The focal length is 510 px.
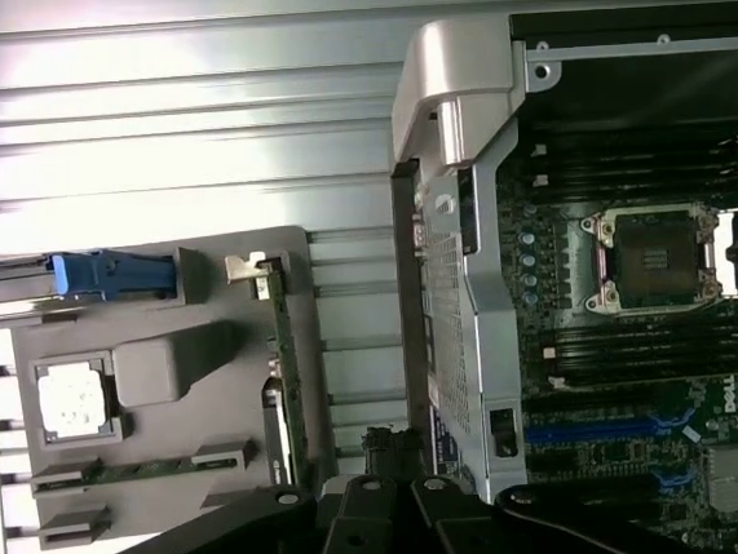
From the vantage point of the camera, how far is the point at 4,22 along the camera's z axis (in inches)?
14.45

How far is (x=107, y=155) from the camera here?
1.212 ft

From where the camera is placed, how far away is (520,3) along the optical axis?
0.375 metres

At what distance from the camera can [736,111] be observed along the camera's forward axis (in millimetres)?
337

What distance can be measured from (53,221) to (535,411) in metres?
0.374

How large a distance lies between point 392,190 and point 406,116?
108 millimetres

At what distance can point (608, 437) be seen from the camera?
35.6cm

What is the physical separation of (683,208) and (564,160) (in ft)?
0.313

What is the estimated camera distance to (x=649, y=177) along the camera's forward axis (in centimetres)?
35.8

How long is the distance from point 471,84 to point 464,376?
0.127 metres

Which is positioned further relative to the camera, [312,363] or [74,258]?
[312,363]

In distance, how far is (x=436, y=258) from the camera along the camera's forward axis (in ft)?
0.951

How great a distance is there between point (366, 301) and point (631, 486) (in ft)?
0.759

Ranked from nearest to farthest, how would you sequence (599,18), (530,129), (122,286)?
(599,18)
(122,286)
(530,129)

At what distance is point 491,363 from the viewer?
0.671ft

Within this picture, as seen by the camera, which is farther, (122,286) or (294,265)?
(294,265)

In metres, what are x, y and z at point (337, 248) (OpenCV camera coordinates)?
(-0.023, -0.021, 0.374)

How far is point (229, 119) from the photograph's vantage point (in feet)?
1.221

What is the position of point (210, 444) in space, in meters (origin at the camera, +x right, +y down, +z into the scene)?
(-0.115, 0.122, 0.362)

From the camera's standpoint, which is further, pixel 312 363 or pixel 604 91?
pixel 312 363

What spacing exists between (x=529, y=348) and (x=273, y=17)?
11.81 inches

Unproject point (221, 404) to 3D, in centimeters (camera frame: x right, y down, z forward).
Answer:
(-10.7, 9.3, 36.5)

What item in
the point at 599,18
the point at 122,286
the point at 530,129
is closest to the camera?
the point at 599,18
